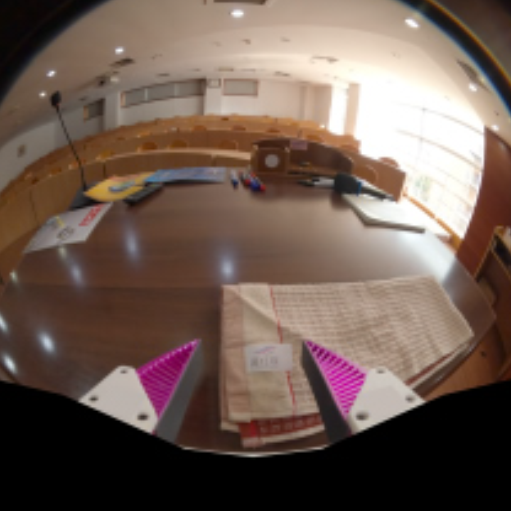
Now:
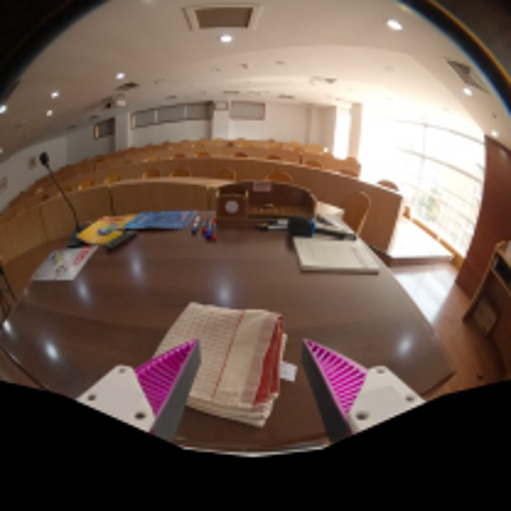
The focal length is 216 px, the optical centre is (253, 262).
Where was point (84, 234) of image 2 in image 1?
[93, 192]
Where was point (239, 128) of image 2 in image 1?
[232, 105]
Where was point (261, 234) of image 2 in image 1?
[306, 190]
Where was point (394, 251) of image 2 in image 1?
hidden
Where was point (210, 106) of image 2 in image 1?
[202, 84]
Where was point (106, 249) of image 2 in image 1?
[127, 203]
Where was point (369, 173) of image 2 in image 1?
[366, 150]
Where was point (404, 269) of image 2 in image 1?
hidden
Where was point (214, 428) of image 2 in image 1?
hidden
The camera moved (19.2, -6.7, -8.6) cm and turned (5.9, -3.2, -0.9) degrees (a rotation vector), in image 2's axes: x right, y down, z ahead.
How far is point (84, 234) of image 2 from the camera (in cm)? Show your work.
Match in image 1: (93, 192)
Lens distortion: too large to triangulate
Depth ≈ 65.1 cm
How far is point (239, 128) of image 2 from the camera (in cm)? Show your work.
Match in image 1: (232, 105)
Lens distortion: too large to triangulate
Depth ≈ 597.1 cm
